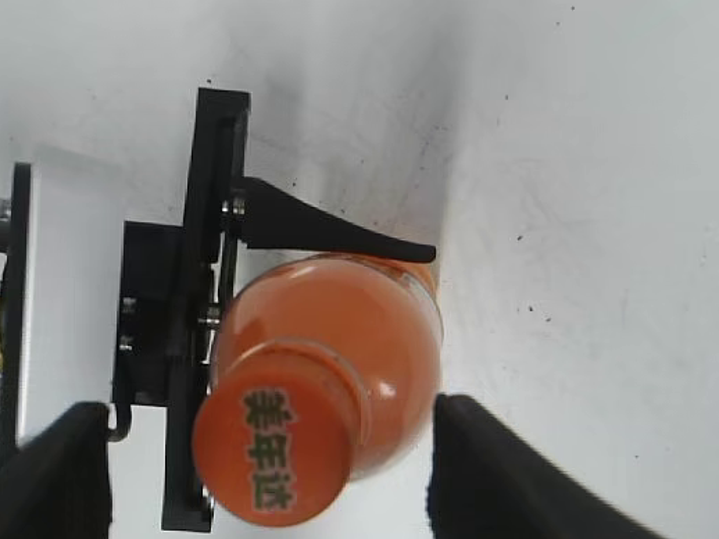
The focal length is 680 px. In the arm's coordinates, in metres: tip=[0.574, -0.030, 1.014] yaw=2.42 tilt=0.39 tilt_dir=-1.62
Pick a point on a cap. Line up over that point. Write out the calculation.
Cap: pixel (275, 452)
Spot straight below the gripper: (271, 451)
Error right in the picture ~ 0.002 m
Error up in the picture ~ 0.001 m
Picture right, in the arm's axes = (cos(yaw), sin(yaw)) = (cos(2.42), sin(2.42)) = (-0.751, 0.661)
Picture up, in the arm's axes = (-sin(yaw), cos(yaw)) = (-0.661, -0.751)
Move = error right * picture right + error up * picture up = 0.002 * (-0.751, 0.661) + 0.001 * (-0.661, -0.751) = (-0.002, 0.001) m
New position = tip + move = (0.574, -0.030) + (-0.002, 0.001) = (0.572, -0.029) m
Distance to move = sqrt((-0.002)**2 + 0.001**2) = 0.002 m
Lined up to begin with (within 0.02 m)? 0.002 < 0.02, so yes
